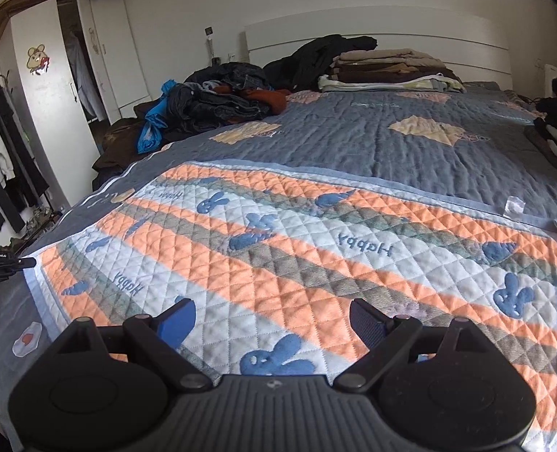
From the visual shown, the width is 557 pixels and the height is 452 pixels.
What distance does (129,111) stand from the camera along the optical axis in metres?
1.992

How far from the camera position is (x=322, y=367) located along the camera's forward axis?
0.588 feet

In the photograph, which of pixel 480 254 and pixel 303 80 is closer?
pixel 480 254

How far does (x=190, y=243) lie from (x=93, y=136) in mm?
2061

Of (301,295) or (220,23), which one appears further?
(220,23)

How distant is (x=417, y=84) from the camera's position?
1012 mm

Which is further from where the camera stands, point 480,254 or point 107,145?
point 107,145

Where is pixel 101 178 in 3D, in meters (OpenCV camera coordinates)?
(-0.841, -0.239, 1.074)

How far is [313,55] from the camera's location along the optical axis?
44.26 inches

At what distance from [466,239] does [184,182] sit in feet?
1.573

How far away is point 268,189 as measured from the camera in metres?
0.426

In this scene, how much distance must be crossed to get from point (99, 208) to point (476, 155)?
2.803 feet

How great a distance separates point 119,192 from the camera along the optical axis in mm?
604

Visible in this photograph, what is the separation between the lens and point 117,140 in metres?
1.127

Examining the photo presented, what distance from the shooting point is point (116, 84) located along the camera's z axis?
1.797 metres

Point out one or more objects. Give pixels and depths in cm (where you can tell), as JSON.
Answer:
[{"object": "wardrobe", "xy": [50, 96]}, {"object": "headboard", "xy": [377, 34], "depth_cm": 122.6}]

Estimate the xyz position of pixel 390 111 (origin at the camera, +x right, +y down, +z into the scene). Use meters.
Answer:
(0.362, -0.376, 0.769)

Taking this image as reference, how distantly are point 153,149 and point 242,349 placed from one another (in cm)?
103.9
